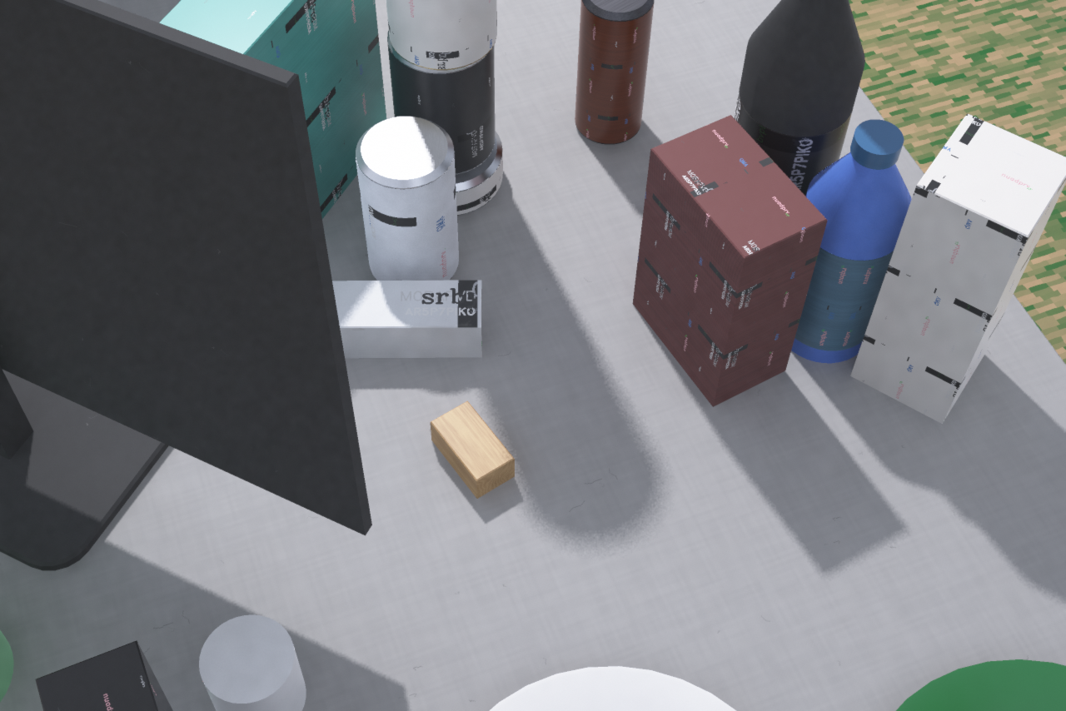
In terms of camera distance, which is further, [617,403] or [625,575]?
[617,403]

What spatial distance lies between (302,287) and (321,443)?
13.9 cm

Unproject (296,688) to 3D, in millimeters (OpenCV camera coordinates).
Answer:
(-137, 193, 819)

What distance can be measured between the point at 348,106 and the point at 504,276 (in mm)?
169

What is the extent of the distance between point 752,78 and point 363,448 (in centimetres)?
35.3

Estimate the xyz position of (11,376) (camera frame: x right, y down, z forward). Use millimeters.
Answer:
(-358, 15, 967)

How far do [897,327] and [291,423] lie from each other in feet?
1.342

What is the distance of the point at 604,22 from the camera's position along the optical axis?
101.2cm

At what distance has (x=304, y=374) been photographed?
70.4cm

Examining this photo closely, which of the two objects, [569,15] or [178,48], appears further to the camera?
[569,15]

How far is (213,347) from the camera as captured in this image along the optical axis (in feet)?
2.388

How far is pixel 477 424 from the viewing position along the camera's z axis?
0.933 meters

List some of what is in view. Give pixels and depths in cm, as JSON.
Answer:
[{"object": "cylinder", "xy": [251, 667], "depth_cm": 79.8}, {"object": "bottle", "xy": [853, 242], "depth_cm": 89.0}]

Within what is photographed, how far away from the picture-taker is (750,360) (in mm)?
949

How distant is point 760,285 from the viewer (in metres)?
0.877

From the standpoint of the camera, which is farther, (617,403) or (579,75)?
(579,75)

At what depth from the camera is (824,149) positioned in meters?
0.932

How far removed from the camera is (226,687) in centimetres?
79.1
